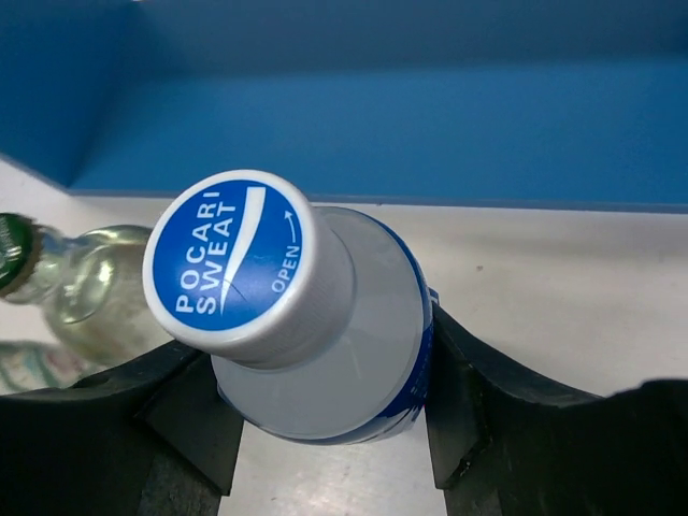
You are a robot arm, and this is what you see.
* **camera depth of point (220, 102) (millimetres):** 338
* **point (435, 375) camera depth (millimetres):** 109
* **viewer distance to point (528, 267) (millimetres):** 255
